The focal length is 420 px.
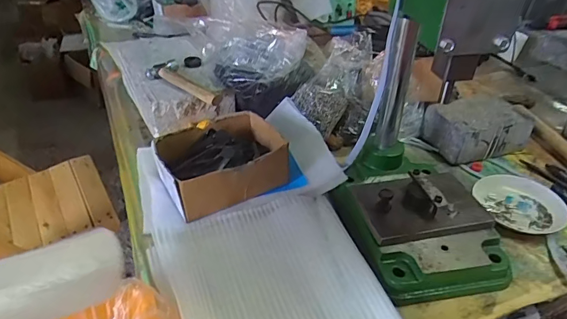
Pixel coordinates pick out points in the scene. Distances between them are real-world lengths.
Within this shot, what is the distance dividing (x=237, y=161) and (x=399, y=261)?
24.6 cm

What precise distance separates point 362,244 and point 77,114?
1600mm

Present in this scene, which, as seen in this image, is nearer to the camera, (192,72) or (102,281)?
(102,281)

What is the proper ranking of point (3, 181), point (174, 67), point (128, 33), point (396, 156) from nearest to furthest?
point (396, 156) → point (174, 67) → point (3, 181) → point (128, 33)

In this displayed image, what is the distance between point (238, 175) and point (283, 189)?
77 millimetres

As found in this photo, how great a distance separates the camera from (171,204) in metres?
0.573

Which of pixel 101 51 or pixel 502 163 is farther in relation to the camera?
pixel 101 51

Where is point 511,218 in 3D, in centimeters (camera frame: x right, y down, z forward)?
(30.0, 7.7, 55.4)

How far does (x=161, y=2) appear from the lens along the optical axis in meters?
1.099

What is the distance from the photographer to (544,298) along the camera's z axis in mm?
459

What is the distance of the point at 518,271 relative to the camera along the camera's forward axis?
490 mm

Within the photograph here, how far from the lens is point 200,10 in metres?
1.122

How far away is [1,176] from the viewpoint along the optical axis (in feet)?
3.185

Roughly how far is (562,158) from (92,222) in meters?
0.871

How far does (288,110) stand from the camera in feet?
2.171

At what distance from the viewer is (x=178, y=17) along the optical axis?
3.456 feet

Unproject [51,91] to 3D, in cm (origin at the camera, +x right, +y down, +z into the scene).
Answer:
(-97.1, -28.6, 176.1)

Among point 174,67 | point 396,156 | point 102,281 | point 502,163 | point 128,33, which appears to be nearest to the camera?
point 102,281

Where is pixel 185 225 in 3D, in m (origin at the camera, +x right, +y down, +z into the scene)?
(-0.125, 0.084, 0.536)

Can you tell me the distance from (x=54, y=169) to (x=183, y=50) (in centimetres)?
48.9

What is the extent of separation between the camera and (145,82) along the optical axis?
69.5 centimetres

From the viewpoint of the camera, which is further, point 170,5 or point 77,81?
point 77,81

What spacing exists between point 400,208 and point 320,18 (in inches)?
27.15
